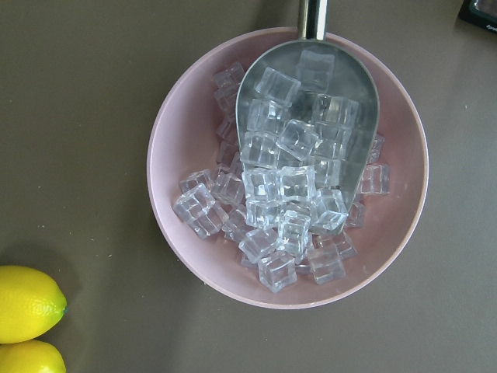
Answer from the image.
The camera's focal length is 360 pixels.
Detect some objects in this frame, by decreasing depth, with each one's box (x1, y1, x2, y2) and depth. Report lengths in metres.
yellow lemon: [0, 340, 66, 373], 0.326 m
yellow lemon: [0, 266, 67, 344], 0.319 m
clear ice cube: [179, 169, 213, 193], 0.307 m
clear ice cube: [211, 173, 245, 205], 0.302 m
pink bowl: [148, 28, 428, 309], 0.298 m
clear ice cube: [357, 164, 390, 195], 0.298 m
clear ice cube: [213, 61, 245, 88], 0.283 m
clear ice cube: [307, 245, 346, 284], 0.283 m
clear ice cube: [238, 228, 277, 263], 0.281 m
clear ice cube: [258, 251, 297, 293], 0.279 m
clear ice cube: [245, 200, 281, 229], 0.274 m
clear ice cube: [242, 168, 278, 201], 0.269 m
clear ice cube: [241, 131, 280, 169], 0.267 m
clear ice cube: [247, 99, 290, 134], 0.266 m
clear ice cube: [255, 67, 301, 106], 0.262 m
clear ice cube: [279, 166, 316, 202], 0.262 m
clear ice cube: [276, 119, 319, 161], 0.261 m
clear ice cube: [311, 94, 360, 128], 0.259 m
clear ice cube: [311, 189, 348, 234], 0.259 m
clear ice cube: [296, 49, 335, 92], 0.257 m

